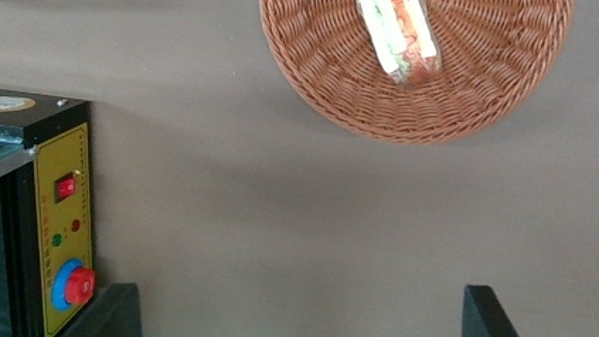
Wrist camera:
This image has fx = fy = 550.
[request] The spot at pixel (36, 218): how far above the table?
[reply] 4.6in
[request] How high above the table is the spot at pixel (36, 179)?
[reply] 4.5in
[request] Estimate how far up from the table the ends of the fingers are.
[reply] 17.3in
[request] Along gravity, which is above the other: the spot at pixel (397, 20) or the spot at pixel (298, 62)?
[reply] the spot at pixel (397, 20)
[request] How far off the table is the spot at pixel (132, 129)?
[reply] 0.0in
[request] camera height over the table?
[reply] 22.9in
